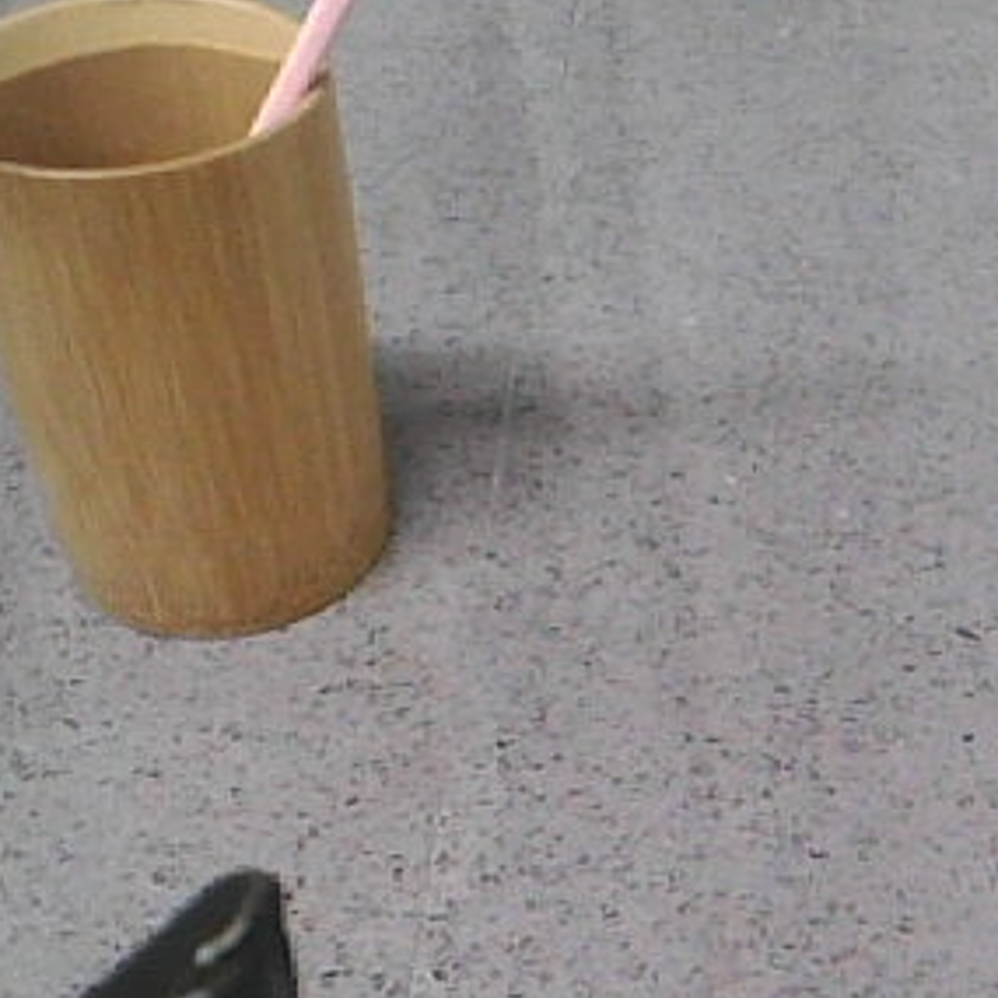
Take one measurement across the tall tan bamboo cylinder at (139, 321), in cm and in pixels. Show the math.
True span ≈ 7.7 cm
Opposite edges: (5, 368), (356, 246)
Span in pixels = √((356 − 5)² + (368 − 246)²) = 372 px
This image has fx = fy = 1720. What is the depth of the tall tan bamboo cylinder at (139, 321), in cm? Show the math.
Depth = focal length × true span / span in pixels = 1720 × 7.7 / 372 = 35.6 cm
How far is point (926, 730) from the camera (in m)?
0.40
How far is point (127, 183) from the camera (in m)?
0.33
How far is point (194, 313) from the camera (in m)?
0.35
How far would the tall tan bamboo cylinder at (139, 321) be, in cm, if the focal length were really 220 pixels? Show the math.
Depth = focal length × true span / span in pixels = 220 × 7.7 / 372 = 4.6 cm
